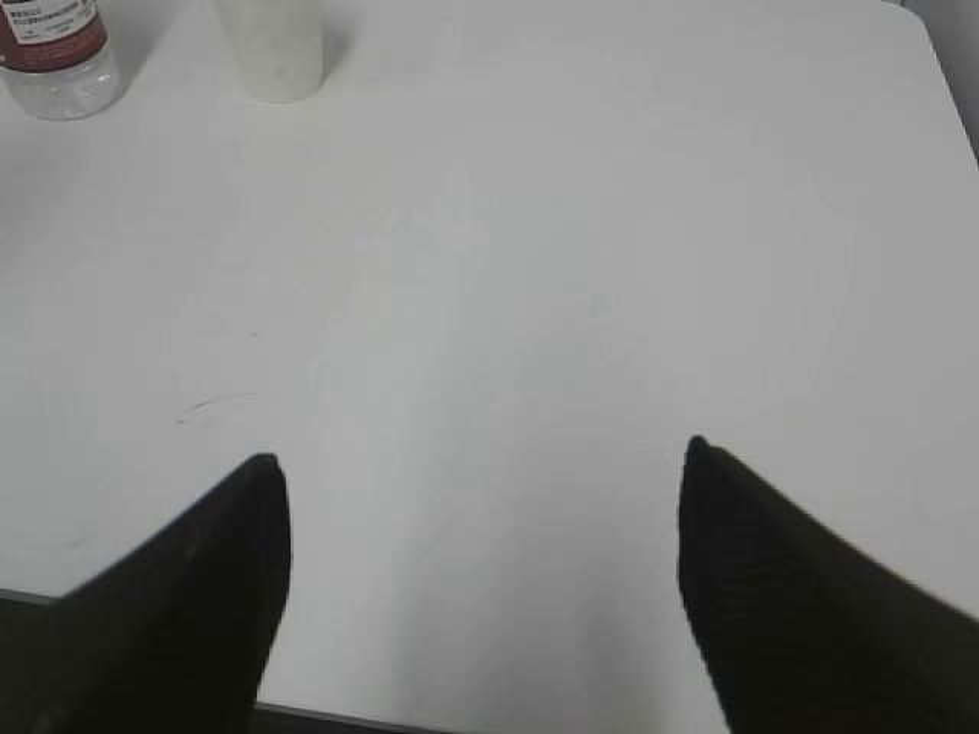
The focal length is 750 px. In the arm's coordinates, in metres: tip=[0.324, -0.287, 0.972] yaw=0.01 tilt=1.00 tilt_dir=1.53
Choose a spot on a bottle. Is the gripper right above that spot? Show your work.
Bottle: at (273, 34)
Spot straight below the gripper: (434, 690)
Error right in the picture ≈ -0.105 m
Error up in the picture ≈ 0.357 m
Picture right, in the arm's axes = (cos(yaw), sin(yaw)) = (cos(0.01), sin(0.01)) = (1.000, 0.010)
Picture up, in the arm's axes = (-sin(yaw), cos(yaw)) = (-0.010, 1.000)
Move = error right × picture right + error up × picture up = -0.105 × (1.000, 0.010) + 0.357 × (-0.010, 1.000) = (-0.109, 0.356) m
Target = tip + move = (0.324, -0.287) + (-0.109, 0.356) = (0.215, 0.069) m
Length of the move = √((-0.109)² + 0.356²) = 0.372 m
Lined up (within 0.02 m)? 0.372 ≥ 0.02, so no
